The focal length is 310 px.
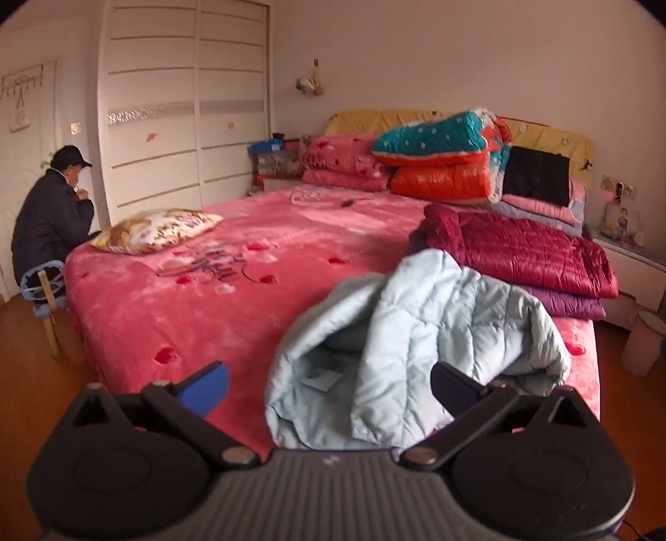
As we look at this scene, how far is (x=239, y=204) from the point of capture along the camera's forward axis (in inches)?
59.45

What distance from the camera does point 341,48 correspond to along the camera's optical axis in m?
1.942

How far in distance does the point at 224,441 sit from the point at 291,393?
28.8 centimetres

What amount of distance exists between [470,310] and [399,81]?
2.109 meters

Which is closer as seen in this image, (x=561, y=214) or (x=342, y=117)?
(x=561, y=214)

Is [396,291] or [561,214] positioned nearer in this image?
[396,291]

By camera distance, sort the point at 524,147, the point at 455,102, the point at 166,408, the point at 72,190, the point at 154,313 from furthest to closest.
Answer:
the point at 455,102 > the point at 524,147 > the point at 72,190 > the point at 154,313 > the point at 166,408

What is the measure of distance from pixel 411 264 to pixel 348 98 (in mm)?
2290

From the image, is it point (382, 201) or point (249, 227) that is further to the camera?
point (382, 201)

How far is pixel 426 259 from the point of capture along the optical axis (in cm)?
40.0

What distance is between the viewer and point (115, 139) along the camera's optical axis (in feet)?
5.601

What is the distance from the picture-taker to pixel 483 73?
141.5 cm

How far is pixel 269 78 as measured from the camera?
2.507m

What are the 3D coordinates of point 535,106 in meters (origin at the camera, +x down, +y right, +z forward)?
(-1.107, 1.208, 1.304)

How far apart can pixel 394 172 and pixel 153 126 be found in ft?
6.193

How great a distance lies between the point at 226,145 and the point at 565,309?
280.7 centimetres

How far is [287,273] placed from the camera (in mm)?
751

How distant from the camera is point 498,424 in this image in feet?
0.238

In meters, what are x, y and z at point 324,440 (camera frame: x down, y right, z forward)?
(0.152, -0.007, 0.298)

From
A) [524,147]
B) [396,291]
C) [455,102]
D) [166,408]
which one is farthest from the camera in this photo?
[455,102]

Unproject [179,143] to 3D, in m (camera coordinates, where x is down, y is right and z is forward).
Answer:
(-1.234, -1.255, 2.139)

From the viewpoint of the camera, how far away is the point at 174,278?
2.396 ft

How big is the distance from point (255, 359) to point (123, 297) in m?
0.437
